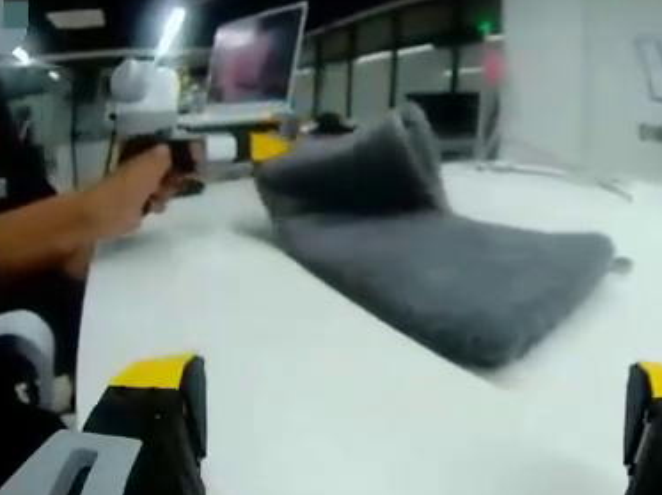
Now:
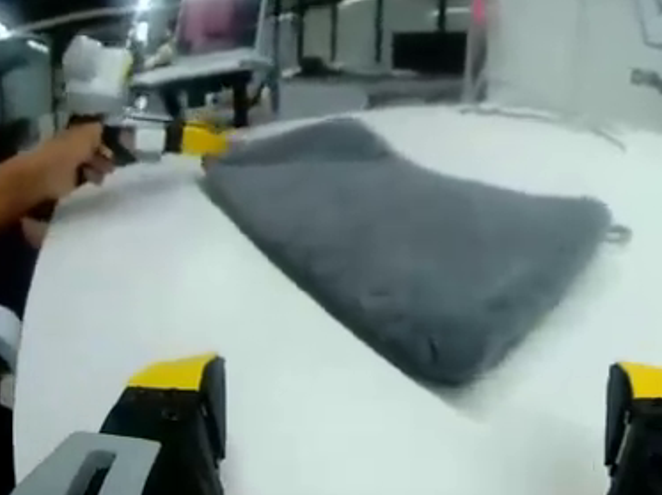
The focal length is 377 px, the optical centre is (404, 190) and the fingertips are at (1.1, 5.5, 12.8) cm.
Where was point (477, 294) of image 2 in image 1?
[504, 302]
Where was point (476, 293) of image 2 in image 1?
[503, 302]
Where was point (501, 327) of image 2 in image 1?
[524, 326]
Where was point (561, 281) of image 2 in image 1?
[571, 301]
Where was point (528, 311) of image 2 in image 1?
[544, 317]
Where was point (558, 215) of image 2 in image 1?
[567, 247]
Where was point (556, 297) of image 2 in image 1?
[568, 310]
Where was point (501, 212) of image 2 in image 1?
[516, 241]
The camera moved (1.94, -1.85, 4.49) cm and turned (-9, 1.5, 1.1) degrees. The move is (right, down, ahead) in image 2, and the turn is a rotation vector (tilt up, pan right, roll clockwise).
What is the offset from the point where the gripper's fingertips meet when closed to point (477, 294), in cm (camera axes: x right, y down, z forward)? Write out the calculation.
In image 1: (504, 302)
Lens distortion: small
With the camera's turn undone = (504, 302) rotated by (9, -1.5, -1.1) degrees = (492, 238)
Parallax in y = 238 - 294 = -56 px
Pixels from centre = 238 - 190 = 48 px
Depth = (focal length * move down - pixels from centre * move ahead) / parallax = (377 * (-1.85) - 48 * 4.49) / (-56) = (-697.45 - 215.52) / (-56) = -912.97 / (-56) = 16.3 cm
Right of the camera: about 3.3 cm
Down from the camera: about 4.7 cm
From the fingertips = (right, down, depth) - fingertips = (3.3, 4.7, 16.3) - (1.1, 5.5, 12.8) = (2.2, -0.8, 3.5) cm
Is that point where the fingertips would close? no
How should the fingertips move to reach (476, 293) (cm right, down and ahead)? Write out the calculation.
In image 1: (503, 302)
Lens distortion: small
With the camera's turn undone = (503, 302) rotated by (9, -1.5, -1.1) degrees = (491, 238)
Parallax in y = 238 - 293 = -55 px
Pixels from centre = 238 - 190 = 48 px
Depth = (focal length * move down - pixels from centre * move ahead) / parallax = (377 * (-1.85) - 48 * 4.49) / (-55) = (-697.45 - 215.52) / (-55) = -912.97 / (-55) = 16.6 cm
Right of the camera: about 3.3 cm
Down from the camera: about 4.7 cm
From the fingertips = (right, down, depth) - fingertips = (3.3, 4.7, 16.6) - (1.1, 5.5, 12.8) = (2.2, -0.8, 3.8) cm
Is that point where the fingertips would close? no
